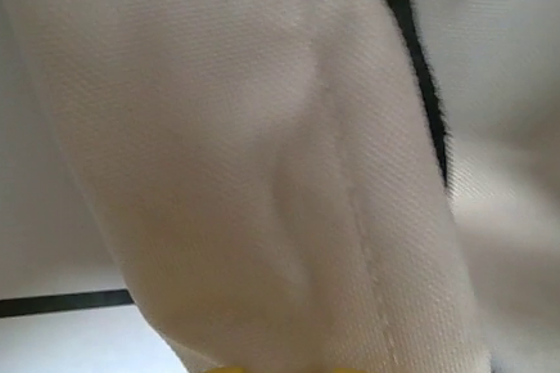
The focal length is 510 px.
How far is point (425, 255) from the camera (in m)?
0.09
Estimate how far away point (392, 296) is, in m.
0.09
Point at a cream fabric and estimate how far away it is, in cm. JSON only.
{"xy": [220, 62], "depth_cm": 8.2}
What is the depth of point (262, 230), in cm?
8.9
